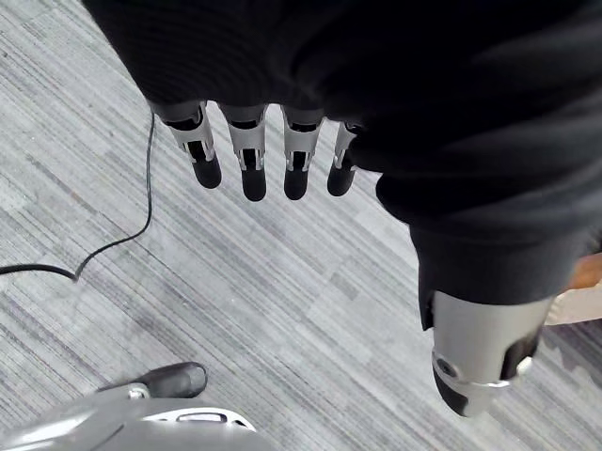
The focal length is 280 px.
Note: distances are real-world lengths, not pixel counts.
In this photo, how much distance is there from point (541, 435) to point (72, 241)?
108.4 centimetres

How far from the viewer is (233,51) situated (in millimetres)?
59

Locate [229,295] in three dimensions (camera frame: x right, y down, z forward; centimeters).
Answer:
(-16.1, 12.2, 57.4)

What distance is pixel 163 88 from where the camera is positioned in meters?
0.08

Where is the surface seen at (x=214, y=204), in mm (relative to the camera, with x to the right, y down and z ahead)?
(-204, -67, 619)

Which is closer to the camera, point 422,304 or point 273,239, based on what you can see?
point 422,304

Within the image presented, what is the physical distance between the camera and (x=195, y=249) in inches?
22.92

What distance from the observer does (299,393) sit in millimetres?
555

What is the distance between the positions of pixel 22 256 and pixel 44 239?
0.05 m

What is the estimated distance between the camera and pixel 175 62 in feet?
0.21

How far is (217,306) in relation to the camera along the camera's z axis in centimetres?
56.4

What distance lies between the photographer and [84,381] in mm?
487

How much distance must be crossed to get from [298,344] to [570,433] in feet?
2.27

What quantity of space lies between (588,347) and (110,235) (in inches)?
46.58

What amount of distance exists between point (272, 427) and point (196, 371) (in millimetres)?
177

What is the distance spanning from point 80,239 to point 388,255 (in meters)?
0.64

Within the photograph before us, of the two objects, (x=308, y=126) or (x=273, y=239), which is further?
(x=273, y=239)

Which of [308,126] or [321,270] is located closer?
[308,126]

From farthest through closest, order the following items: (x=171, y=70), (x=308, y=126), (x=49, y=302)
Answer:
(x=49, y=302), (x=308, y=126), (x=171, y=70)

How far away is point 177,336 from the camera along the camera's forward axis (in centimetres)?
53.6

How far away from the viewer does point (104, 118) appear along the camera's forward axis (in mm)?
615

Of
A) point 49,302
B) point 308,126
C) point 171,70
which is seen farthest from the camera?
point 49,302

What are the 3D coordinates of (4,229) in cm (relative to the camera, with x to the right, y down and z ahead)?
(-56.3, -1.0, 52.0)
